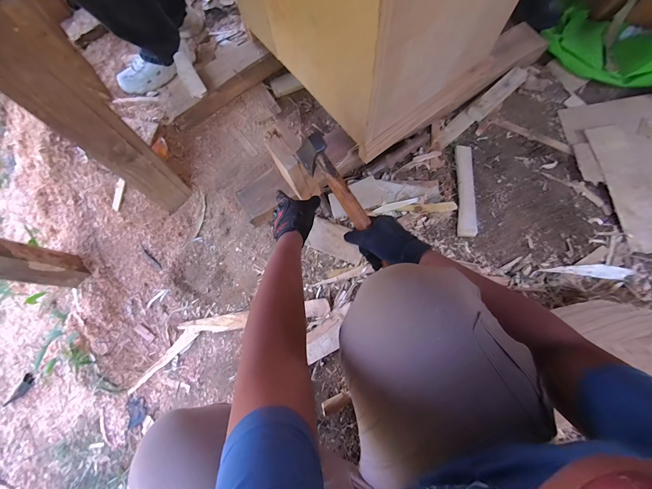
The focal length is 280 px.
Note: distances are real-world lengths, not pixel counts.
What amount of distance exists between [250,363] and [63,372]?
4.255 feet

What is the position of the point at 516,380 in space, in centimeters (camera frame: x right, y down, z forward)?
(21.0, 15.0, 30.9)

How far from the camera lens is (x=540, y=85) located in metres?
0.896

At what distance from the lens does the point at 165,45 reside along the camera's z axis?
3.138 feet

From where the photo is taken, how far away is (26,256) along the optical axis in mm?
768

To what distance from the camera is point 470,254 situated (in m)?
0.787

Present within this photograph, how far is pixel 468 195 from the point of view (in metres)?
0.819

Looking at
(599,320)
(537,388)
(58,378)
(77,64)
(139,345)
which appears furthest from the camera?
(58,378)

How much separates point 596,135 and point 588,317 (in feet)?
1.912

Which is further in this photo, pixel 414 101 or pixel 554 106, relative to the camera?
pixel 554 106

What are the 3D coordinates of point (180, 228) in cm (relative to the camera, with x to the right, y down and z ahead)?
(-50.0, -5.7, 96.5)

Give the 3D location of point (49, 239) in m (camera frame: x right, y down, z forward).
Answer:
(-1.194, -0.022, 1.214)

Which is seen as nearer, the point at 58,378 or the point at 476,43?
the point at 476,43

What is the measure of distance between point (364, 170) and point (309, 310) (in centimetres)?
46.5

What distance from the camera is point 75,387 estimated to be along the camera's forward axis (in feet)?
3.586

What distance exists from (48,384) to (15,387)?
0.190 meters

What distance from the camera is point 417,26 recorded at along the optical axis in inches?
19.64

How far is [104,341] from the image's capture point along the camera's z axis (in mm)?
959

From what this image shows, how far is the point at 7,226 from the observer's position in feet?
4.507

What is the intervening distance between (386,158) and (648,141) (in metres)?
0.736

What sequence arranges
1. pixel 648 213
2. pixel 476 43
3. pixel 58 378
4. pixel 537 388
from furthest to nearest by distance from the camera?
pixel 58 378, pixel 648 213, pixel 476 43, pixel 537 388

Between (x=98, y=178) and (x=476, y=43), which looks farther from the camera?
(x=98, y=178)

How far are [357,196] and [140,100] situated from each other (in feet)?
2.746
